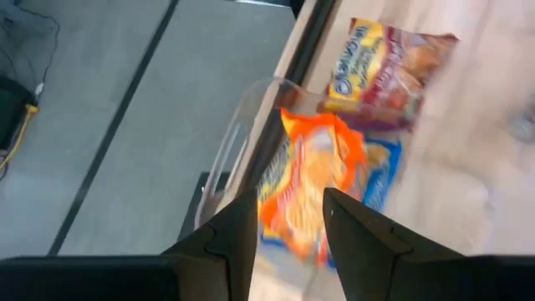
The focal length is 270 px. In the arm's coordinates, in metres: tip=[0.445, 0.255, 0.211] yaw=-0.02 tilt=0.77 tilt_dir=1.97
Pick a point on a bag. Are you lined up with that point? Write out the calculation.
Bag: pixel (311, 186)
Where the gripper would land if lowered vertically: (351, 230)
Gap right in the picture ≈ -0.019 m
Gap up in the picture ≈ 0.032 m
Picture right, in the arm's axes = (cos(yaw), sin(yaw)) = (cos(-0.02), sin(-0.02)) = (1.000, -0.020)
Picture up, in the arm's axes = (-sin(yaw), cos(yaw)) = (0.020, 1.000)
Move = gap right × picture right + gap up × picture up = -0.019 × (1.000, -0.020) + 0.032 × (0.020, 1.000) = (-0.018, 0.032) m
Target = tip + move = (0.445, 0.255) + (-0.018, 0.032) = (0.427, 0.287) m
Distance to move = √((-0.018)² + 0.032²) = 0.037 m
Lined up (within 0.02 m)? 0.037 ≥ 0.02, so no
